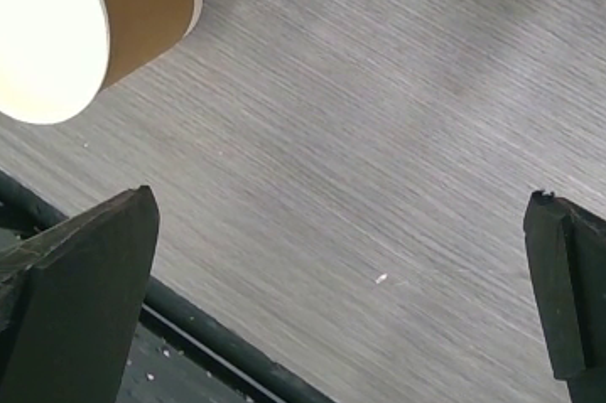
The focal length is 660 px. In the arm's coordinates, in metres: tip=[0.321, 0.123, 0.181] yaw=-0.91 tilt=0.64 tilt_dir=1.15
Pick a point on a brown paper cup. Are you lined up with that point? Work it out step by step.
Brown paper cup: at (53, 5)
Going straight down, the gripper lands at: (468, 58)
Gap right in the picture ≈ -0.145 m
Gap up in the picture ≈ 0.028 m
Picture right, in the arm's axes = (cos(yaw), sin(yaw)) = (cos(-0.91), sin(-0.91)) = (0.614, -0.790)
Picture up, in the arm's axes = (-sin(yaw), cos(yaw)) = (0.790, 0.614)
Move = gap right × picture right + gap up × picture up = -0.145 × (0.614, -0.790) + 0.028 × (0.790, 0.614) = (-0.067, 0.132) m
New position = tip + move = (0.321, 0.123) + (-0.067, 0.132) = (0.254, 0.255) m
Length of the move = √((-0.067)² + 0.132²) = 0.148 m
Lined up (within 0.02 m)? 0.148 ≥ 0.02, so no
